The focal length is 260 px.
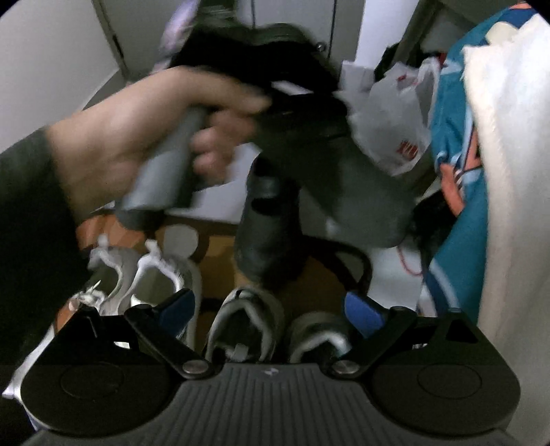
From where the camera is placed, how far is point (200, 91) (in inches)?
4.87

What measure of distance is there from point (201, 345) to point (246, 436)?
36.8 cm

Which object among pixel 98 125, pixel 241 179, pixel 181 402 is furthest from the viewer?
pixel 241 179

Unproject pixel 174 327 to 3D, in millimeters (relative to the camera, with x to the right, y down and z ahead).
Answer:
(-43, 40, 100)

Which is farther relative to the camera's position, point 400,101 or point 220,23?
point 400,101

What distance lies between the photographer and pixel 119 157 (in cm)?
11.2

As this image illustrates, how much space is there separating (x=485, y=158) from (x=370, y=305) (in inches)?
4.52

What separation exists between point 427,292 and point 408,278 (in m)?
0.294

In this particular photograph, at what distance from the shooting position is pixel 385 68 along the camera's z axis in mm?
538

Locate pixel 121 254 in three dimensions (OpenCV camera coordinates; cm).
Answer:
(-23.8, 3.2, 34.9)

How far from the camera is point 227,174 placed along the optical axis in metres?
0.157

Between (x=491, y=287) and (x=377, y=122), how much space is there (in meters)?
0.412

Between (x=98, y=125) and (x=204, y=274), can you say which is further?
(x=204, y=274)

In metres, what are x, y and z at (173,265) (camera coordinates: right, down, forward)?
(-0.138, 0.044, 0.334)

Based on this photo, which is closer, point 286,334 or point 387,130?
point 286,334

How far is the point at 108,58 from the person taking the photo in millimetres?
567

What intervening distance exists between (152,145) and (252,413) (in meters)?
0.135

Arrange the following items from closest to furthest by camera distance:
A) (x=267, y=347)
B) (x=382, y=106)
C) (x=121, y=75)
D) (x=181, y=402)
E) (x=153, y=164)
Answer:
(x=181, y=402)
(x=153, y=164)
(x=267, y=347)
(x=382, y=106)
(x=121, y=75)

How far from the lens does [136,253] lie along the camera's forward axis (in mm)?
385

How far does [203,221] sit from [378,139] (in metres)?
0.376

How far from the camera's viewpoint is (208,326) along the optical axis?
379 millimetres

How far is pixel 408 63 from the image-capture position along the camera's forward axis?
47.5 cm

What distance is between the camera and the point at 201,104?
0.437ft
